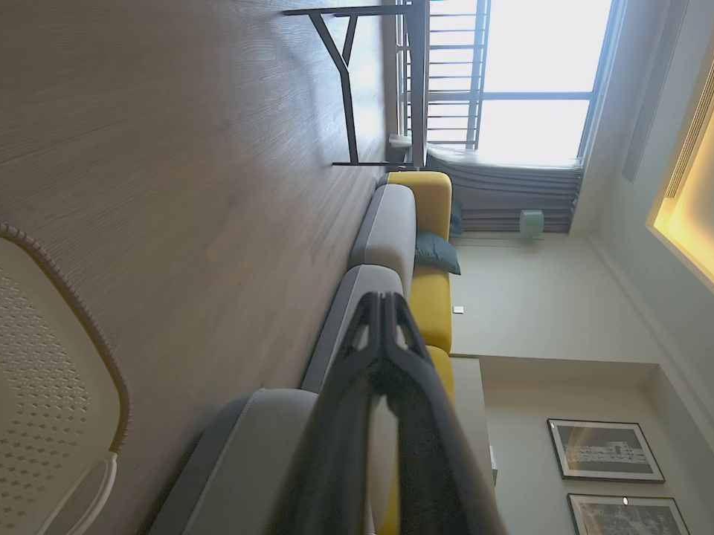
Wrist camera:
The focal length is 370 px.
Between the point at (x=700, y=319) and the point at (x=474, y=189), the one closer to the camera is the point at (x=700, y=319).
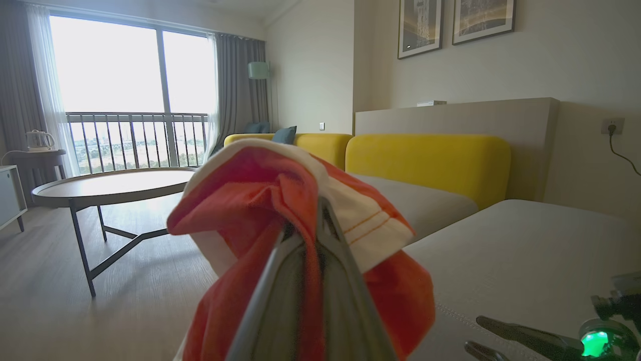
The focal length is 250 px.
Between the point at (x=107, y=216) and the point at (x=91, y=93), the one closer to the camera is the point at (x=107, y=216).
